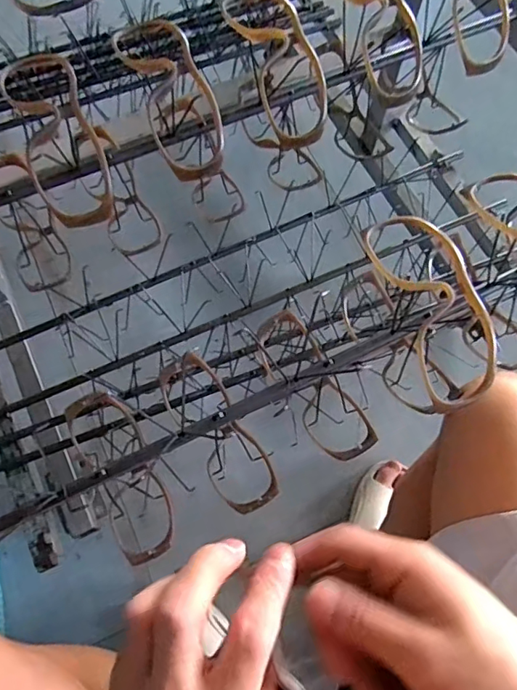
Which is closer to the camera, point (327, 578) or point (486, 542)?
point (327, 578)

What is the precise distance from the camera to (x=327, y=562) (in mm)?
260

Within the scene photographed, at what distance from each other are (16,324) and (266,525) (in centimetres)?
47.5

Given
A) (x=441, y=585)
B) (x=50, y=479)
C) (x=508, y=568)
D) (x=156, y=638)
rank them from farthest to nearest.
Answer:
(x=50, y=479)
(x=508, y=568)
(x=441, y=585)
(x=156, y=638)

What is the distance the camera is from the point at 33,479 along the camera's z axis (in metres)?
0.60

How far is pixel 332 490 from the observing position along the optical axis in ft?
2.59

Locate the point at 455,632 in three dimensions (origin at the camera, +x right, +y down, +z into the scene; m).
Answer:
(0.088, 0.128, 0.227)

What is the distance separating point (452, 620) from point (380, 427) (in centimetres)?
56.0

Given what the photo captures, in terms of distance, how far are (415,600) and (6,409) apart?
536 mm

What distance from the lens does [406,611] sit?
0.800 feet

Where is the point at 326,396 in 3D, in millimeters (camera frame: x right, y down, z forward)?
(106, 81, 794)

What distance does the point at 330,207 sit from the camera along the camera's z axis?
0.69m

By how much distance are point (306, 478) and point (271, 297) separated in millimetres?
298

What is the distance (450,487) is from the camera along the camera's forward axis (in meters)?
0.45

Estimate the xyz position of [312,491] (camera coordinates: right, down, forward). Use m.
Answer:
(0.084, 0.227, 0.792)

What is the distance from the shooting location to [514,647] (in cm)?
23.2

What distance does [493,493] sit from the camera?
0.41 metres

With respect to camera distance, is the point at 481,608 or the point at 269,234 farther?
the point at 269,234

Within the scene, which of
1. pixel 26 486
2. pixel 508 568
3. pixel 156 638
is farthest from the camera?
pixel 26 486

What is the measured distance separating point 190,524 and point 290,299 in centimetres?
36.8

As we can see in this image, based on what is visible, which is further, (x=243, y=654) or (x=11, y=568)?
(x=11, y=568)

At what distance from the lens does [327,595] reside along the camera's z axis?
25.1 centimetres

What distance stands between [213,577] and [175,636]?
2.7 centimetres
